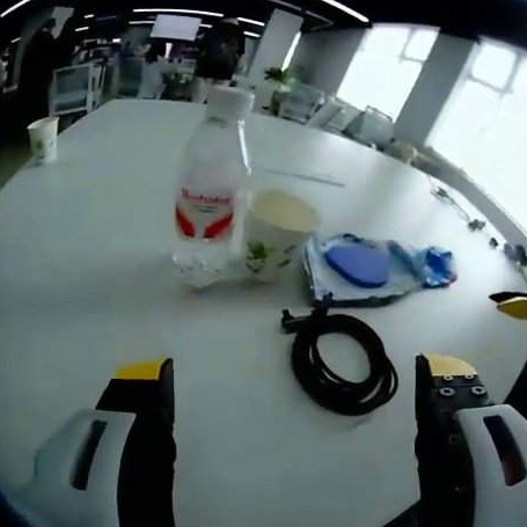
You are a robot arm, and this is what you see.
Question: Would you mind estimating how wide the paper cup at (283, 211) is, in m?
Answer: 0.058 metres

Question: How long is the paper cup at (283, 211) please, in m?
Answer: 0.091 metres

Question: What's the camera's distance to the paper cup at (283, 211), in m?
Answer: 0.258 metres

